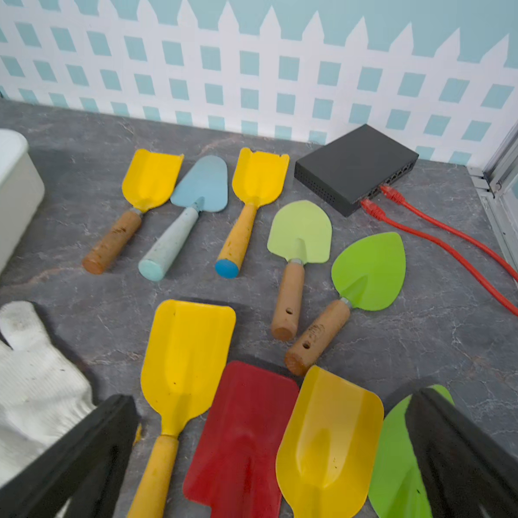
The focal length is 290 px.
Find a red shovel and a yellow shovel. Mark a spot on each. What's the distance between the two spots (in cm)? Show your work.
Red shovel: pixel (245, 431), depth ≈ 23.0 cm
Yellow shovel: pixel (330, 440), depth ≈ 21.9 cm
Difference across the image ≈ 6.5 cm
Depth difference = 23.0 - 21.9 = 1.1 cm
Straight-line distance = √(difference across the image² + depth difference²) = √(6.5² + 1.1²) = 6.6 cm
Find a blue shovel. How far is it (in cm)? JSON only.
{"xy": [199, 186], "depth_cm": 39.0}
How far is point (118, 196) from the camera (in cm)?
38.8
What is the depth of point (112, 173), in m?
0.413
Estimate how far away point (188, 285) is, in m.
0.311
